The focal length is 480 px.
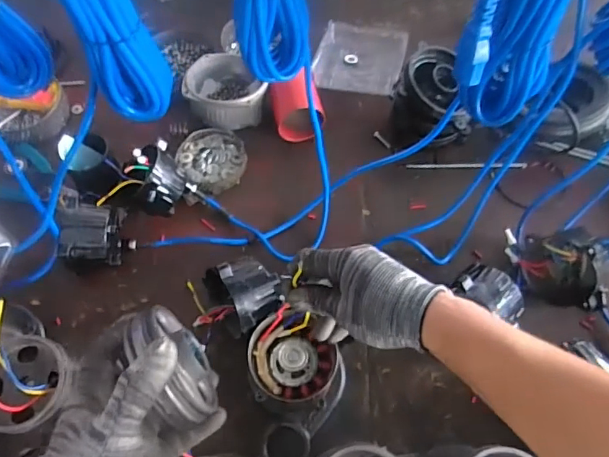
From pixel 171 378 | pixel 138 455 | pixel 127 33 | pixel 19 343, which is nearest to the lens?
pixel 138 455

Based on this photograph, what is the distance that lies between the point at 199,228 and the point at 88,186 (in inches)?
7.43

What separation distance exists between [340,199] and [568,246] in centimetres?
31.6

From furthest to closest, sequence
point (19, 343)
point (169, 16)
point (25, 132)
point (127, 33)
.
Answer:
point (169, 16)
point (25, 132)
point (19, 343)
point (127, 33)

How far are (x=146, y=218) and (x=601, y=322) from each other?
2.150ft

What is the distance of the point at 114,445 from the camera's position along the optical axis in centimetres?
27.1

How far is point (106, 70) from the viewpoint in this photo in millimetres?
387

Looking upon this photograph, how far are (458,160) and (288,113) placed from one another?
0.935 ft

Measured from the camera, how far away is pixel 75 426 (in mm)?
287

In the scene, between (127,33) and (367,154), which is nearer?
(127,33)

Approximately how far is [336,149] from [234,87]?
211mm

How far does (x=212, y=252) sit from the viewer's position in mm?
690

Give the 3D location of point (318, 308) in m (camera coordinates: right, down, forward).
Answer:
(0.013, 0.072, 0.433)

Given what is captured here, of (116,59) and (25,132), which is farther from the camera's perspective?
(25,132)

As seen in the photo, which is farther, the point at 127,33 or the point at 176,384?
the point at 127,33

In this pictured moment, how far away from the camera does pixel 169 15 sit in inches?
38.20

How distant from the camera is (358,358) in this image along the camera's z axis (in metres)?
0.63

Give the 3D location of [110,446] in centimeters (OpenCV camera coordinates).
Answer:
(-11.1, 12.5, 27.0)

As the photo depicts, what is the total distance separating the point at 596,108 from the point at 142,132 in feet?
2.31

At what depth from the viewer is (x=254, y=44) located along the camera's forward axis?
1.409 feet

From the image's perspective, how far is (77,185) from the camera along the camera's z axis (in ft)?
2.37

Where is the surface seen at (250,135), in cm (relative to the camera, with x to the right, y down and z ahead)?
(-9.0, -15.4, 80.3)

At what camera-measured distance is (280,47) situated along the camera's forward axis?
18.24 inches
